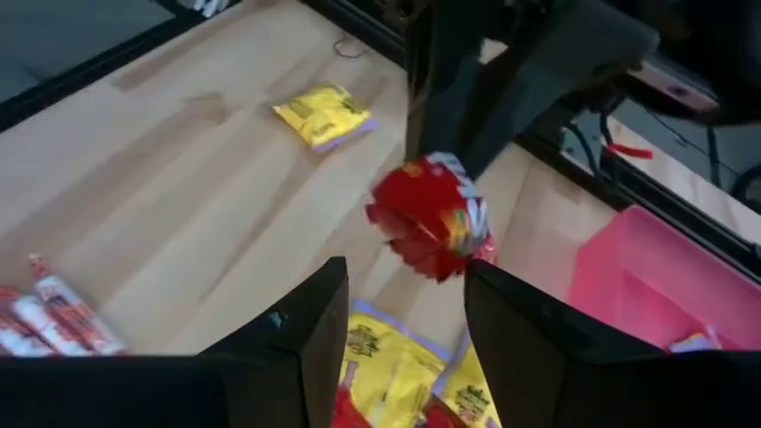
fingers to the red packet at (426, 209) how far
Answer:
2.0 centimeters.
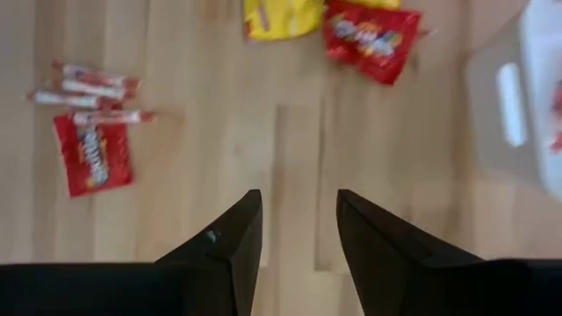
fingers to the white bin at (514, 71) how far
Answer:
18.8 centimeters.
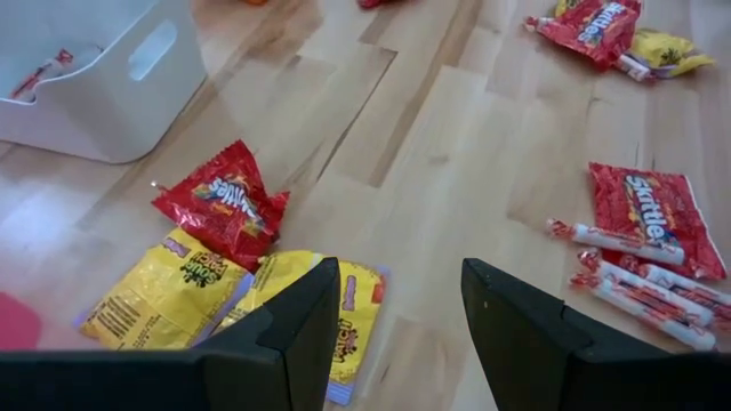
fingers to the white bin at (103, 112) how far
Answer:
23.0 centimeters.
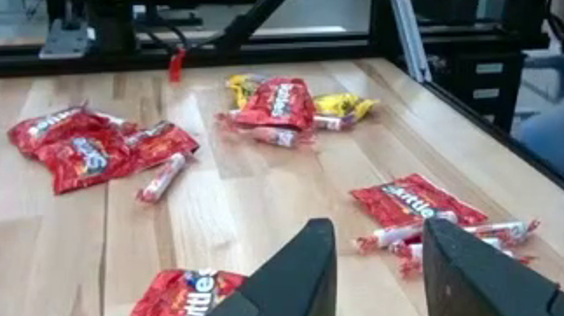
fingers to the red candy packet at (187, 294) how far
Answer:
24.3 centimeters.
